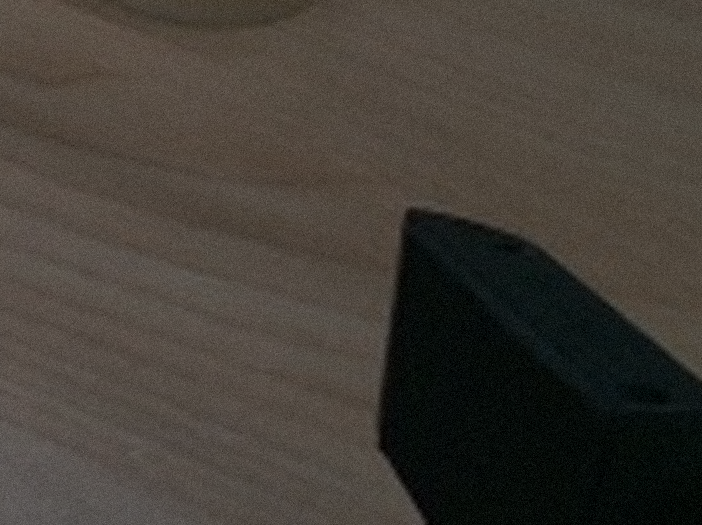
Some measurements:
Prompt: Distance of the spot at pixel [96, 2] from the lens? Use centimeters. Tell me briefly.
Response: The depth is 24 cm.

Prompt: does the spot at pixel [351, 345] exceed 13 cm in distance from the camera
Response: yes

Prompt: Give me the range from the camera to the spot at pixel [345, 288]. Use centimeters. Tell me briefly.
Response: Approximately 20 cm.

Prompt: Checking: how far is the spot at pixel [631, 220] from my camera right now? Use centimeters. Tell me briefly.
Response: Its depth is about 23 cm.

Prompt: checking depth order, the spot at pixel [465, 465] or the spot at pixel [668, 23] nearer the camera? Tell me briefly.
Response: The spot at pixel [465, 465] is in front.

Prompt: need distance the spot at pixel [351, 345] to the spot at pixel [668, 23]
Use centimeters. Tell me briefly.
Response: Roughly 14 cm in a straight line.

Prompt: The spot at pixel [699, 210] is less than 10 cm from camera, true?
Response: no

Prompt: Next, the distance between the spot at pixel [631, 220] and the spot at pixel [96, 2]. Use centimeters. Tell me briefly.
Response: About 11 cm apart.

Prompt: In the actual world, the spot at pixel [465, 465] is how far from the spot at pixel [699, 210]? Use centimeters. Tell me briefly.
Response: ~16 cm

